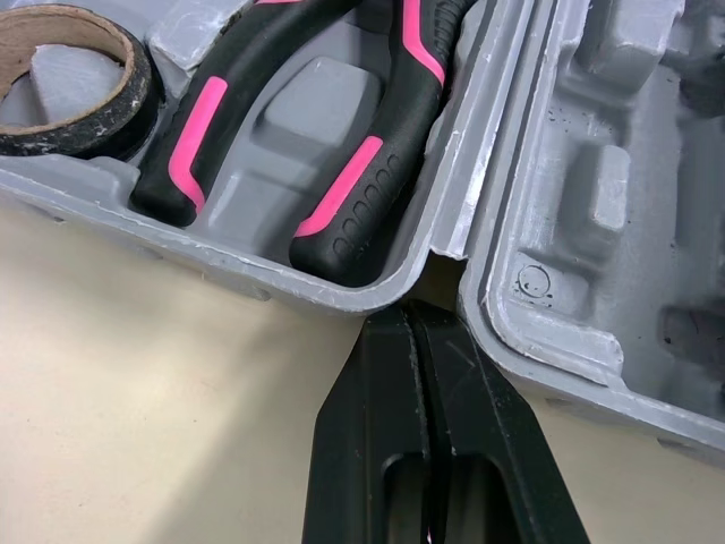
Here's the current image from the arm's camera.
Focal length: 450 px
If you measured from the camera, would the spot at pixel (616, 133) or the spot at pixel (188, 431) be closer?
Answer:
the spot at pixel (188, 431)
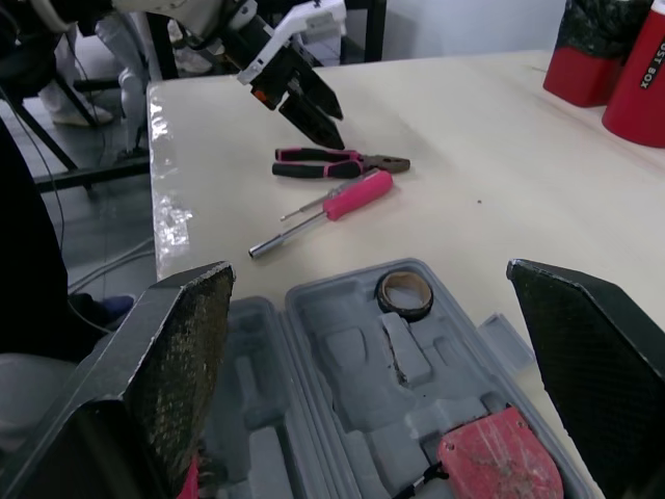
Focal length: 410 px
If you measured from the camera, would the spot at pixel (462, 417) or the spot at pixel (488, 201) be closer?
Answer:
the spot at pixel (462, 417)
